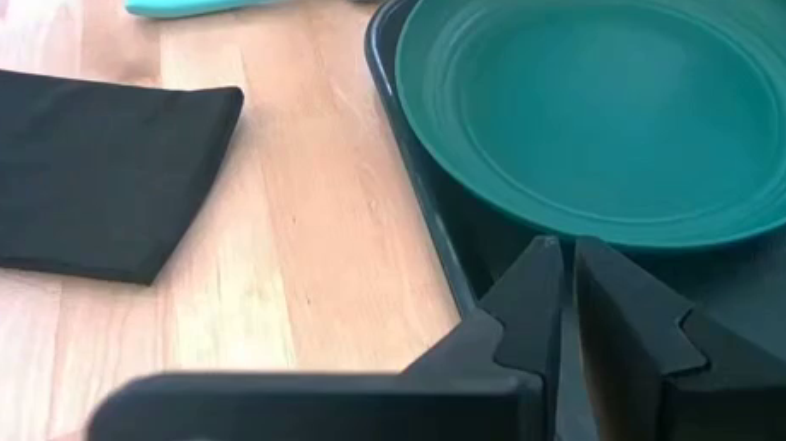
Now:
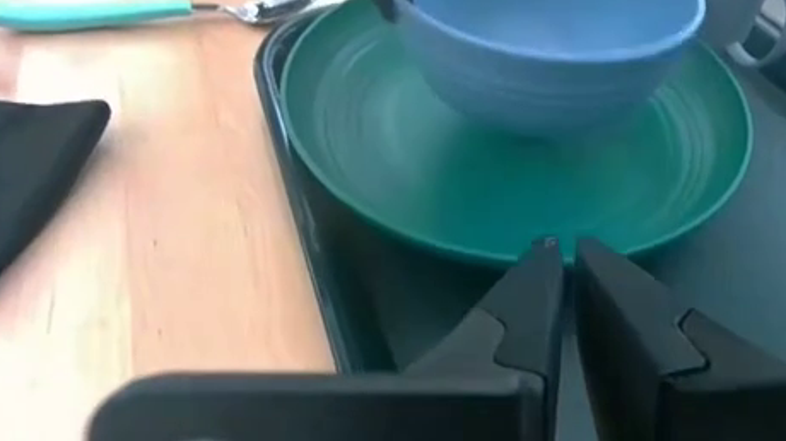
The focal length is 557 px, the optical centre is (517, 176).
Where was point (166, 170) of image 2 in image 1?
[296, 150]
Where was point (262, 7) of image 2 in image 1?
out of view
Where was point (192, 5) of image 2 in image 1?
out of view
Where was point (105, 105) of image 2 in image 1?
[238, 90]
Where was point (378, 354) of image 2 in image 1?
hidden
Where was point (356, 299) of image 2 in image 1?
[478, 276]
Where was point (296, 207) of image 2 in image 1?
[418, 188]
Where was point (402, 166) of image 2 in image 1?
[509, 143]
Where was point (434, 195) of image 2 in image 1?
[542, 173]
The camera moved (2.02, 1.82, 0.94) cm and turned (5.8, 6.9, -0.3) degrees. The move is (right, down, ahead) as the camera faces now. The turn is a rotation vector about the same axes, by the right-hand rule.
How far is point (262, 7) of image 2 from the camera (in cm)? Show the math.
Same point in image 1: out of view, so can't triangulate
Estimated depth: about 37.3 cm
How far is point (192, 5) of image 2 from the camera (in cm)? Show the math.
Same point in image 1: out of view, so can't triangulate
Estimated depth: about 36.5 cm
